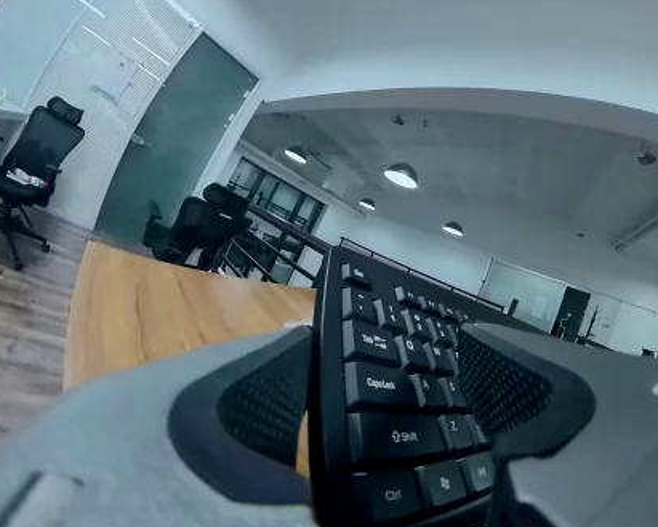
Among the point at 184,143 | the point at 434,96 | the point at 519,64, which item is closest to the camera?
the point at 519,64

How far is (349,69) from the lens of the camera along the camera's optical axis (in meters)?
1.761

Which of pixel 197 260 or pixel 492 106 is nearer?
pixel 492 106

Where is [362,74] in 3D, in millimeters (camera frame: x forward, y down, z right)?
(1616, -1565, 213)

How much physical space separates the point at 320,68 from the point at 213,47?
4.152ft

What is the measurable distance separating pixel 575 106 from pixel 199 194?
11.440 ft

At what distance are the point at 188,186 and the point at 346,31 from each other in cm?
264.3

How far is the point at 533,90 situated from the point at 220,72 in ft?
9.962

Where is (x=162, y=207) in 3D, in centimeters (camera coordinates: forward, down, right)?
(253.7, -54.2, -190.2)

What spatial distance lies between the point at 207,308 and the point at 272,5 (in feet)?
11.169

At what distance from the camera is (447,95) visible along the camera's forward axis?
113.4cm

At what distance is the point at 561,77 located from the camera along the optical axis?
630mm

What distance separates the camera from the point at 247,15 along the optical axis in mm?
1902

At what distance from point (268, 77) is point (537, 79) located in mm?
2942

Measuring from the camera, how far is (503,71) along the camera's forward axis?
851mm

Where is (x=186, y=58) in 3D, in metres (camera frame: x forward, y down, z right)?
(1.900, -2.016, -1.659)

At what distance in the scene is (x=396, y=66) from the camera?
1.404 meters

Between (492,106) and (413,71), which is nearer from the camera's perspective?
(492,106)

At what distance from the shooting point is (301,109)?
2.391m

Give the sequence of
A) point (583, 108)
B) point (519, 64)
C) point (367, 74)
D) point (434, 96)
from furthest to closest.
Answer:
1. point (367, 74)
2. point (434, 96)
3. point (519, 64)
4. point (583, 108)

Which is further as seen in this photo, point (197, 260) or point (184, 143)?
point (184, 143)

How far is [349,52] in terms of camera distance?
6.181ft

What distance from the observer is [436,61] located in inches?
46.29
